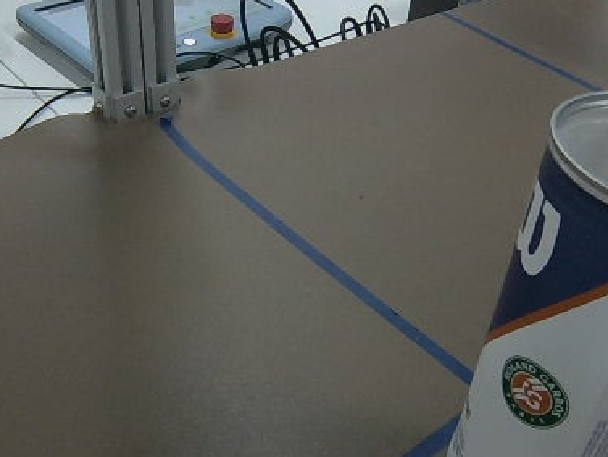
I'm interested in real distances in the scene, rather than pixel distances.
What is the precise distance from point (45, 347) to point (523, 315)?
0.925ft

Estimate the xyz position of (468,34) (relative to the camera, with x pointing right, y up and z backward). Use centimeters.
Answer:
(18.2, 21.4, -82.5)

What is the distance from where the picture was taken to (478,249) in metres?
0.53

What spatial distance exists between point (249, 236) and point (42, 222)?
0.14 meters

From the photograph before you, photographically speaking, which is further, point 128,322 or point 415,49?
point 415,49

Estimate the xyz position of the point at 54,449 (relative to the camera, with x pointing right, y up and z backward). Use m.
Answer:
(-0.126, -0.111, -0.379)

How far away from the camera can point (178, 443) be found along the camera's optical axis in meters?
0.39

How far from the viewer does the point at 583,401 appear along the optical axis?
10.34 inches

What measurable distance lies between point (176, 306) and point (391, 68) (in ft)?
1.26

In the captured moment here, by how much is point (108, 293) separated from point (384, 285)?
17.6 cm

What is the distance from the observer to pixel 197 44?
0.92m

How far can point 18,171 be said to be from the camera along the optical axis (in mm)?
561

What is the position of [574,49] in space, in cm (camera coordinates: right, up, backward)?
(29.7, 19.6, -81.5)

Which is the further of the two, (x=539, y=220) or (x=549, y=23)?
(x=549, y=23)

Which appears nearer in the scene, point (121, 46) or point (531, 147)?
point (121, 46)

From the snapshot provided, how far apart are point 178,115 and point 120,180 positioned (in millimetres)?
103

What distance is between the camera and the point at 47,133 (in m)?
0.60

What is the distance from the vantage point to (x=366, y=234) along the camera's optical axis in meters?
0.53

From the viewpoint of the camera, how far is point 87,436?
387mm

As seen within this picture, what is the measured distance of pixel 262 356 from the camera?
438 mm

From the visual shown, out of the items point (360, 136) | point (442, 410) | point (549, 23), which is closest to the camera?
point (442, 410)

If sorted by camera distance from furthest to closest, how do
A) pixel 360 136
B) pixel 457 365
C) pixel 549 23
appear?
pixel 549 23
pixel 360 136
pixel 457 365

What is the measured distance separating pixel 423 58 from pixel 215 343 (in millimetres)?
441
